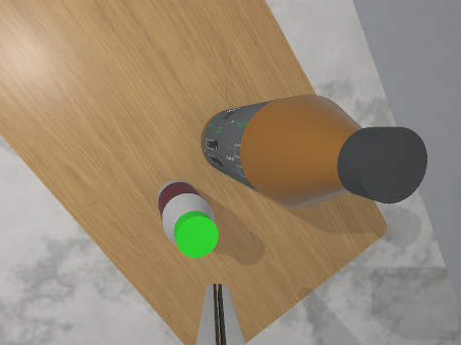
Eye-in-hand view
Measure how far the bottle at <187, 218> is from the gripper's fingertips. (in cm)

7.1 centimeters

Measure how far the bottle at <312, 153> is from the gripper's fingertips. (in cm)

7.7 centimeters

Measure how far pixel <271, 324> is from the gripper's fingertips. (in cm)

27.2 centimeters

